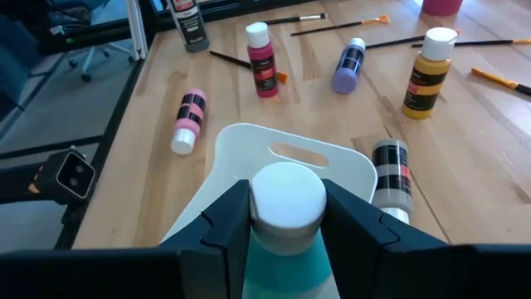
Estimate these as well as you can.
How wide does the yellow bottle @ (432,62) measure, in cm?
3.2

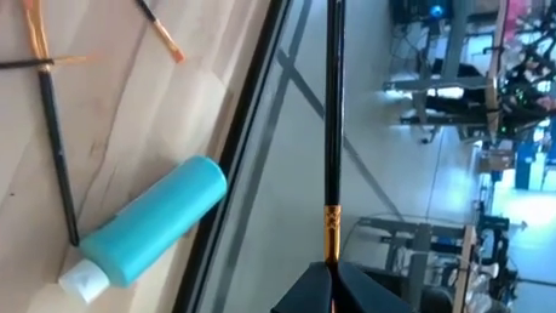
How wide does the blue bottle @ (132,240) measure, in cm?
4.8

